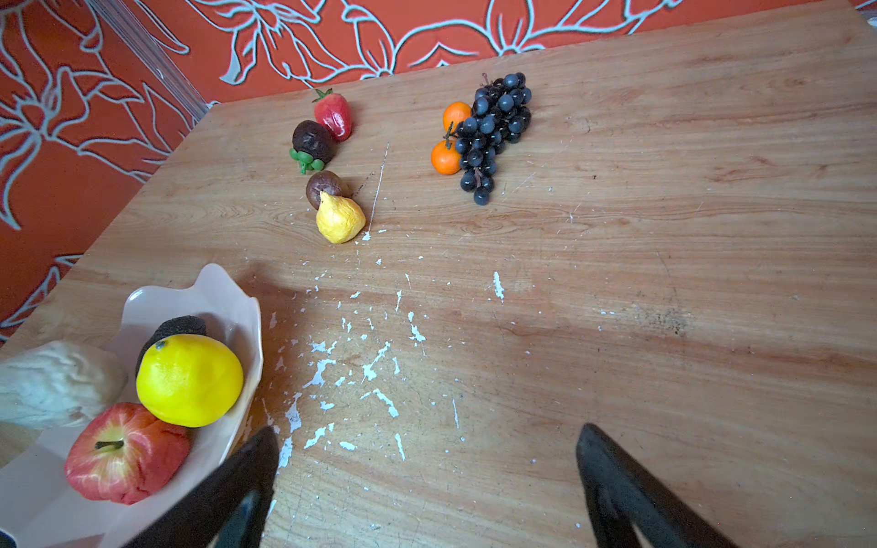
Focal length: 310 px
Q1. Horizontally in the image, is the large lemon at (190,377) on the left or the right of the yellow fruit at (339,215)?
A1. Left.

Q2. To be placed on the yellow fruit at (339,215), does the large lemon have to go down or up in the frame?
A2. Up.

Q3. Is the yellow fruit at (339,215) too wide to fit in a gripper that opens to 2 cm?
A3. Yes.

